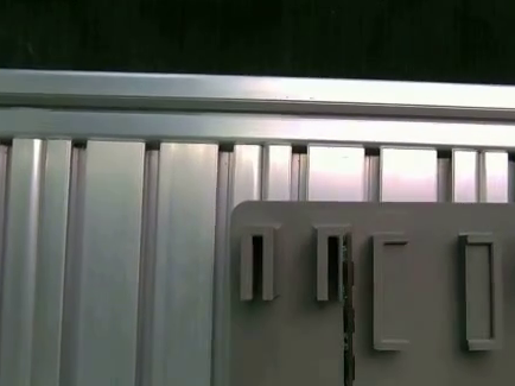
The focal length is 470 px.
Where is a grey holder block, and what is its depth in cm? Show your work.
Location: (481, 267)
Edges: (479, 234), (485, 350)
Size in pixels = √((485 − 479)² + (350 − 234)²) = 116 px
True size ≈ 5.8 cm
Distance = focal length × true size / size in pixels = 470 × 5.8 / 116 = 23.5 cm
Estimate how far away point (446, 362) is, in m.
0.244
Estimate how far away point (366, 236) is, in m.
0.246
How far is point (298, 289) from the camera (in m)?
0.244
